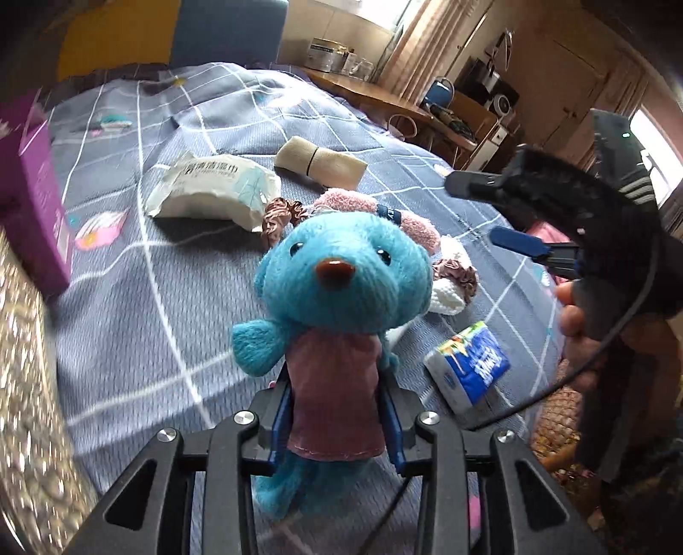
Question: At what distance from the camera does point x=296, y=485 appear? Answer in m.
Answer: 0.10 metres.

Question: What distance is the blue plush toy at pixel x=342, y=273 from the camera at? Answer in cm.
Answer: 8 centimetres.

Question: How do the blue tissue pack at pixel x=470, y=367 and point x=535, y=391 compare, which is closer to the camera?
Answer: The blue tissue pack at pixel x=470, y=367.

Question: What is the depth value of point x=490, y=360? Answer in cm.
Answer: 19 centimetres.

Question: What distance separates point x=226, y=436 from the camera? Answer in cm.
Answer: 7 centimetres.

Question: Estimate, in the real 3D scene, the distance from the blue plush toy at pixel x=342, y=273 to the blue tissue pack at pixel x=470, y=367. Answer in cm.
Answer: 16 centimetres.

